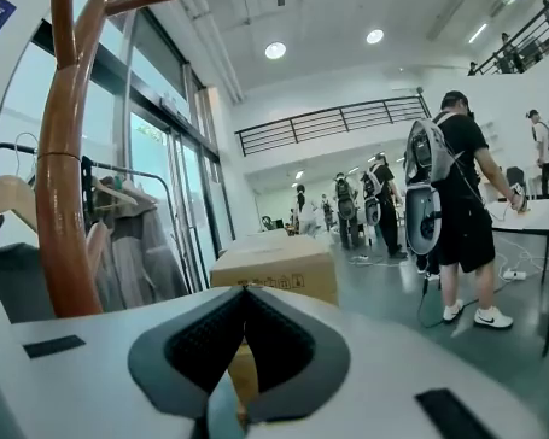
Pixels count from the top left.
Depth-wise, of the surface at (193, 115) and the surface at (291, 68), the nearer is the surface at (193, 115).
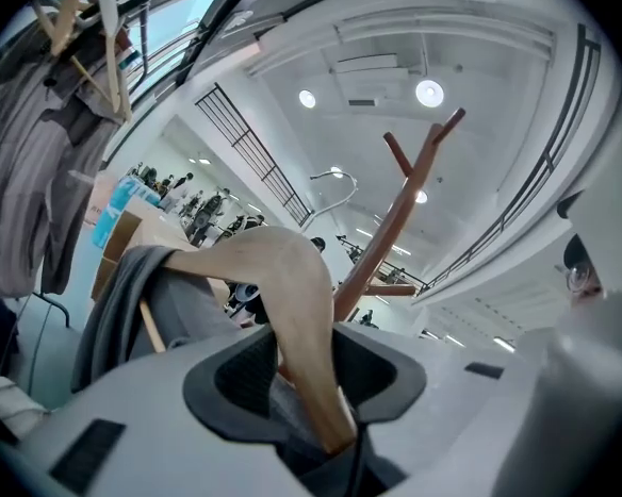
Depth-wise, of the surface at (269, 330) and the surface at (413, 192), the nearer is the surface at (269, 330).
